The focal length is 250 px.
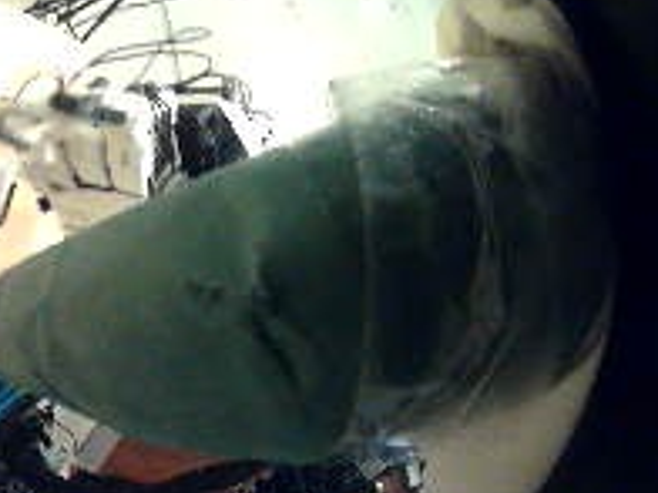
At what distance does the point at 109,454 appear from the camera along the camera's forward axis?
3.072 feet

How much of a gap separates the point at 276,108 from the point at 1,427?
4.525 ft

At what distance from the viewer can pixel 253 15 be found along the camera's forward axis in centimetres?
83.7

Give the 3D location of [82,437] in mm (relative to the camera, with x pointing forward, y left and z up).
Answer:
(894, 1357, -1442)

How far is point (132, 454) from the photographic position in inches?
38.16

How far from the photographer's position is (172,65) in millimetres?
817

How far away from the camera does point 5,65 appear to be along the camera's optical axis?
114mm

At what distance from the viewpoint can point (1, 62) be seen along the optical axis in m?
0.105

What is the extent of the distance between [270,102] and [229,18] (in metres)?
0.412

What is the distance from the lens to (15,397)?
0.171m

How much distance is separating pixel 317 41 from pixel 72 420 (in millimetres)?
2528

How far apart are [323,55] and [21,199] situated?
4.021ft

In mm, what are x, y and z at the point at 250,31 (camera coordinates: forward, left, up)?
(859, 192, 899)

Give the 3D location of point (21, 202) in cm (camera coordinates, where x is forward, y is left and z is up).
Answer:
(20.1, 51.2, 8.0)

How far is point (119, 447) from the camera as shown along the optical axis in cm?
99.3

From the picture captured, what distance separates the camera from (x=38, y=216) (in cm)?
24.5
